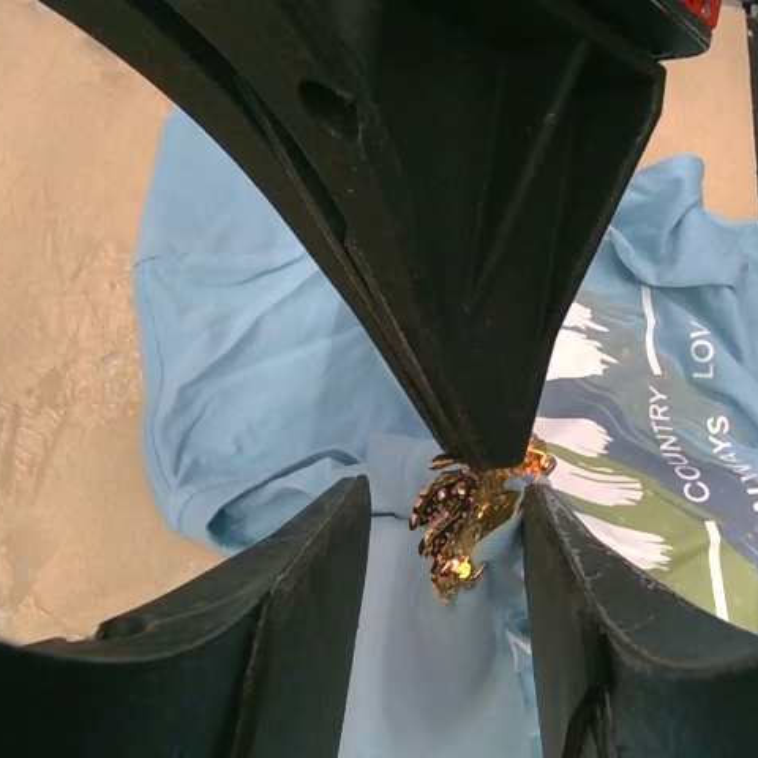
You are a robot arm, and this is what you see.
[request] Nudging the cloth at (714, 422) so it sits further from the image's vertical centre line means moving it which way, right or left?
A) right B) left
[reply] A
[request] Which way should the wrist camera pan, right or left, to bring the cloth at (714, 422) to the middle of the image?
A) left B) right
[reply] B
